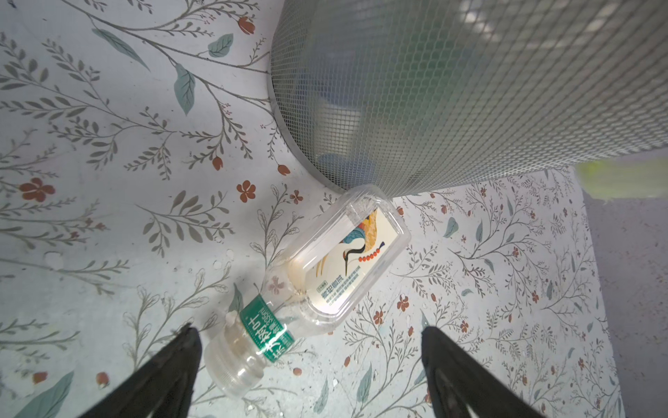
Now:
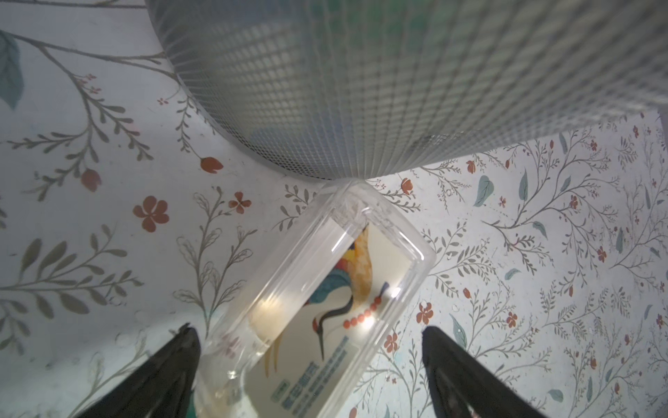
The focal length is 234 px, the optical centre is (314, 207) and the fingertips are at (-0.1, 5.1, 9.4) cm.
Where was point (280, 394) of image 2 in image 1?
[321, 288]
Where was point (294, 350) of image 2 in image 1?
[331, 267]
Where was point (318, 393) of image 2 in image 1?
[341, 294]
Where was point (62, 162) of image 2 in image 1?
[204, 149]
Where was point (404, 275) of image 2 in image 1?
[393, 241]
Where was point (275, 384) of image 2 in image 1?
[320, 282]
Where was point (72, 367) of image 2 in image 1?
[187, 273]
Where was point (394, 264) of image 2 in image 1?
[388, 233]
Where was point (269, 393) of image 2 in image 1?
[316, 286]
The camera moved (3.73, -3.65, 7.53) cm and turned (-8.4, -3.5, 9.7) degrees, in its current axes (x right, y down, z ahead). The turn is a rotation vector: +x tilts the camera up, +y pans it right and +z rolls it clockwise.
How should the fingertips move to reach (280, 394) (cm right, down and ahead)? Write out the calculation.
Match in image 1: (321, 288)
Lens distortion: small
Without the rotation = (321, 288) rotated by (8.4, 3.5, -9.7) degrees = (345, 248)
Shift in y = 248 - 394 = -146 px
Pixels from centre = 248 - 207 = 41 px
Depth = (focal length × move down - pixels from centre × move ahead) / shift = (234 × (-3.65) - 41 × 7.53) / (-146) = (-854.1 - 308.73) / (-146) = -1162.83 / (-146) = 8.0 cm
Right of the camera ≈ -1.1 cm
Down from the camera ≈ 6.0 cm
Offset = (right, down, depth) - fingertips = (-1.1, 6.0, 8.0) - (-0.1, 5.1, 9.4) = (-1.0, 0.9, -1.4) cm
Between the fingers? yes
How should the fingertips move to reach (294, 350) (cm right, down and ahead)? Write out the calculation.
Match in image 1: (331, 267)
Lens distortion: small
Without the rotation = (331, 267) rotated by (8.4, 3.5, -9.7) degrees = (352, 227)
Shift in y = 227 - 350 = -123 px
Pixels from centre = 227 - 207 = 20 px
Depth = (focal length × move down - pixels from centre × move ahead) / shift = (234 × (-3.65) - 20 × 7.53) / (-123) = (-854.1 - 150.6) / (-123) = -1004.7 / (-123) = 8.2 cm
Right of the camera ≈ -0.7 cm
Down from the camera ≈ 4.7 cm
Offset = (right, down, depth) - fingertips = (-0.7, 4.7, 8.2) - (-0.1, 5.1, 9.4) = (-0.6, -0.4, -1.2) cm
Between the fingers? yes
